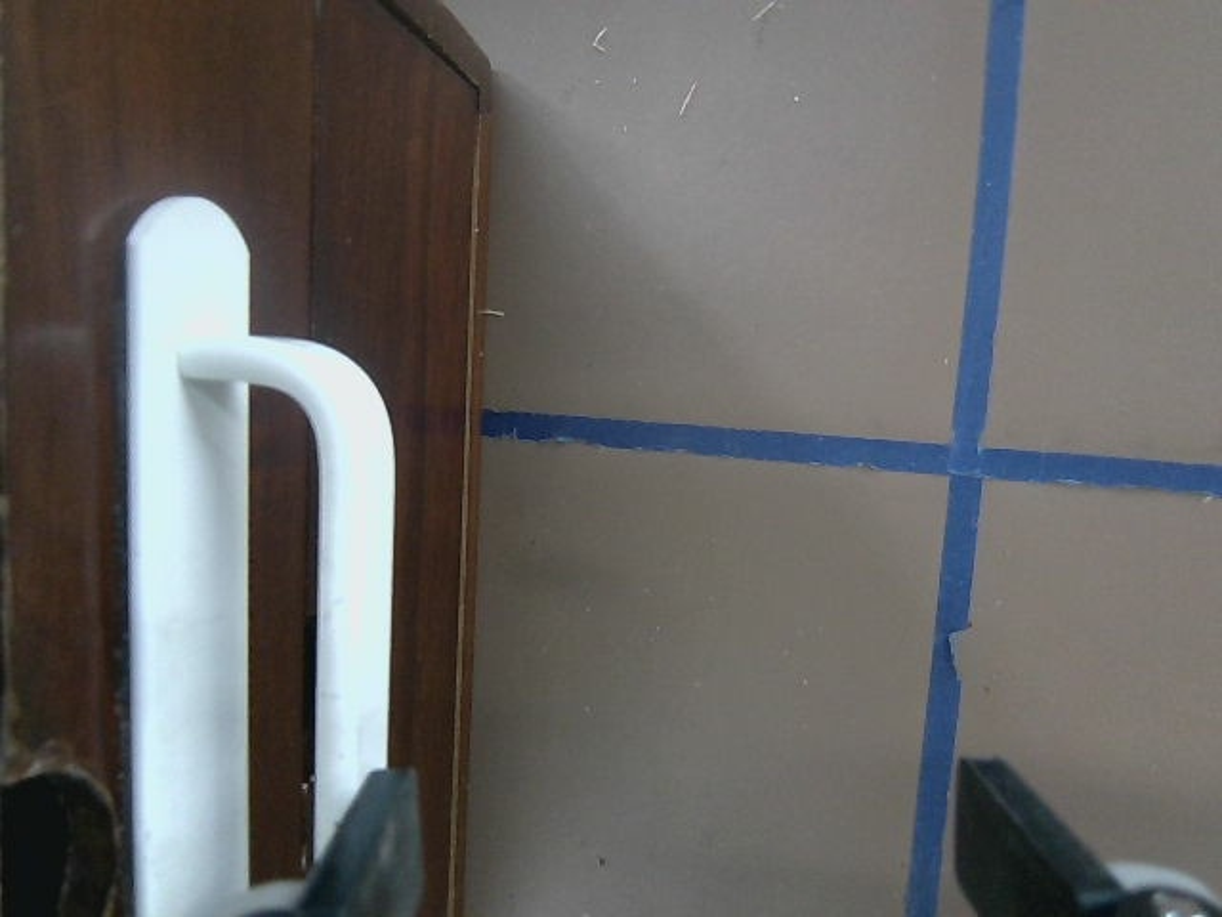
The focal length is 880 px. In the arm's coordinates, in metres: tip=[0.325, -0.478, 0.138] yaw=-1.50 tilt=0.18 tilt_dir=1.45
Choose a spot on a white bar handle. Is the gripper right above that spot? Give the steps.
White bar handle: at (193, 354)
Where the gripper would land: (725, 609)
Offset right in the picture ≈ -0.073 m
Offset up in the picture ≈ 0.077 m
Picture right, in the arm's axes = (cos(yaw), sin(yaw)) = (cos(-1.50), sin(-1.50)) = (0.071, -0.997)
Picture up, in the arm's axes = (-sin(yaw), cos(yaw)) = (0.997, 0.071)
Move = offset right × picture right + offset up × picture up = -0.073 × (0.071, -0.997) + 0.077 × (0.997, 0.071) = (0.072, 0.078) m
Target = tip + move = (0.325, -0.478) + (0.072, 0.078) = (0.397, -0.400) m
Distance to move = √(0.072² + 0.078²) = 0.106 m
Lined up (within 0.02 m)? 0.106 ≥ 0.02, so no
